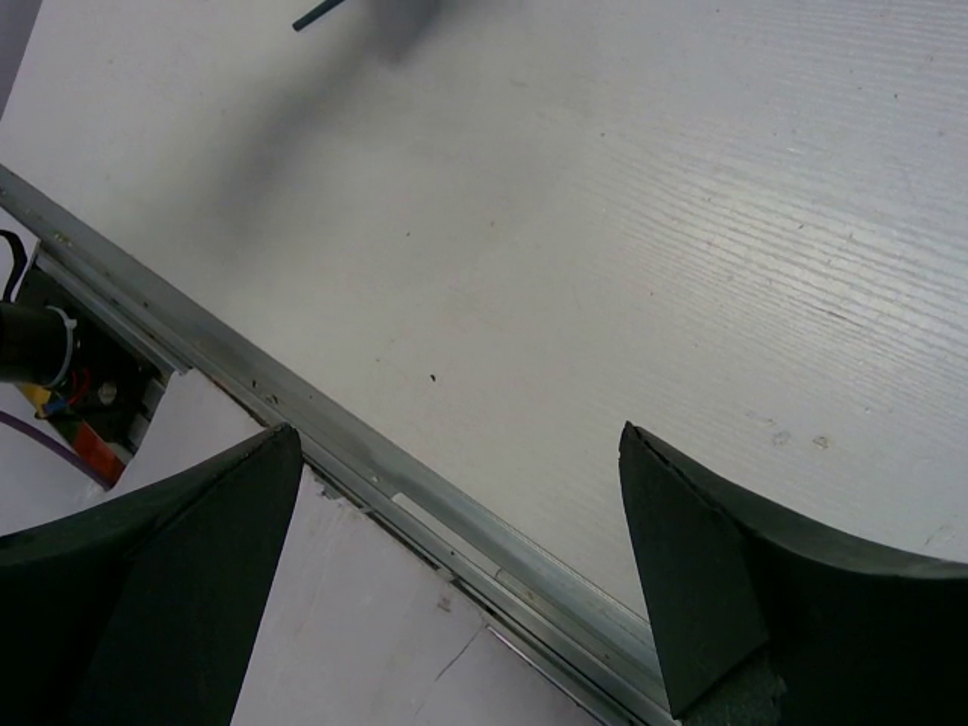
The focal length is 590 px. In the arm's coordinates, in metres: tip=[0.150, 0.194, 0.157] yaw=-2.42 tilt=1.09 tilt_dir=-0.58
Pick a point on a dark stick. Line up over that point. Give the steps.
Dark stick: pixel (304, 21)
Spot straight below the gripper: (615, 446)
Offset right in the image ≈ -0.203 m
Offset up in the image ≈ 0.287 m
Image right, in the arm's axes = (cos(yaw), sin(yaw)) = (cos(-2.42), sin(-2.42)) = (-0.751, -0.661)
Image up, in the arm's axes = (-sin(yaw), cos(yaw)) = (0.661, -0.751)
Move = offset right × image right + offset up × image up = -0.203 × (-0.751, -0.661) + 0.287 × (0.661, -0.751) = (0.342, -0.081) m
Target = tip + move = (0.150, 0.194) + (0.342, -0.081) = (0.492, 0.113) m
Distance to move = √(0.342² + (-0.081)²) = 0.351 m
Lined up before moving (within 0.02 m)? 0.351 ≥ 0.02, so no
